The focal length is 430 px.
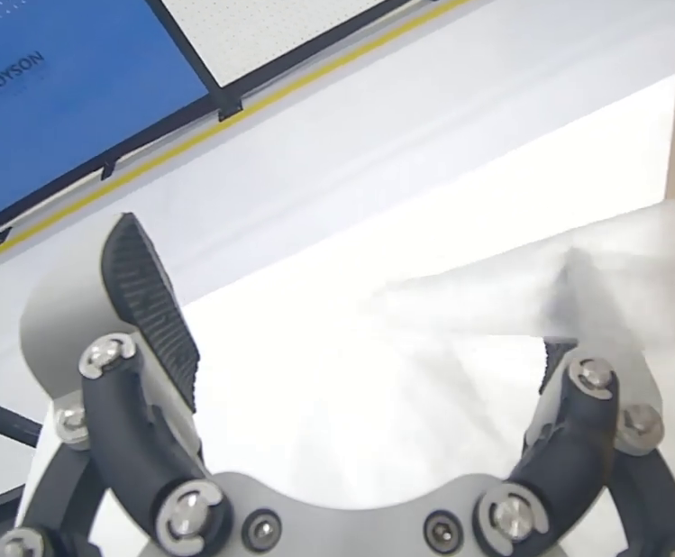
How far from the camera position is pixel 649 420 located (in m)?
0.077

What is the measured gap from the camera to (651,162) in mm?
249

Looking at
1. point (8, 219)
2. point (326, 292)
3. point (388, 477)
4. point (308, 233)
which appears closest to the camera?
point (388, 477)

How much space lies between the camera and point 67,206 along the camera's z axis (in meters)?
2.204

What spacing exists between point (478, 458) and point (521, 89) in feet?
4.611

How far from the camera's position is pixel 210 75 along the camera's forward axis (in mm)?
1972

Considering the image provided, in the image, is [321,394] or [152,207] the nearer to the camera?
[321,394]

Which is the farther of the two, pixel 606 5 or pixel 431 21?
pixel 431 21

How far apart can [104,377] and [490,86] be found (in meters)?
1.575

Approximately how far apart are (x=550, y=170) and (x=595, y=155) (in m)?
0.030

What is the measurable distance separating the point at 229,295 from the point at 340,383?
0.130 meters

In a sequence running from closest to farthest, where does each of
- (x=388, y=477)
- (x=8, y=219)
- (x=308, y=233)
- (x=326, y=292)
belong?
(x=388, y=477) < (x=326, y=292) < (x=308, y=233) < (x=8, y=219)

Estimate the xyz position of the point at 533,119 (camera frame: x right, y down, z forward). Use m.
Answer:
(0.579, -0.469, 1.204)

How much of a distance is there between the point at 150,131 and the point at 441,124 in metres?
1.496

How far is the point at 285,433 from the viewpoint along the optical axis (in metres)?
0.256

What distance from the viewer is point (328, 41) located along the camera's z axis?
2.001m

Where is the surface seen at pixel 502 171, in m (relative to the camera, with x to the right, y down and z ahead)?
(0.118, -0.076, 0.298)

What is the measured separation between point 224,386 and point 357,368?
0.311 feet

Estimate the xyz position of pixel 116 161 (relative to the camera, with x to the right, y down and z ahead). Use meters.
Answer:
(-1.162, -0.611, 2.216)

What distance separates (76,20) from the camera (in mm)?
1691

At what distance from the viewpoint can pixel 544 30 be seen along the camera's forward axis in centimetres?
145.4

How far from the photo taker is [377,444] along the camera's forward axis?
22.9cm

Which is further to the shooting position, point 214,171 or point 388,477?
point 214,171
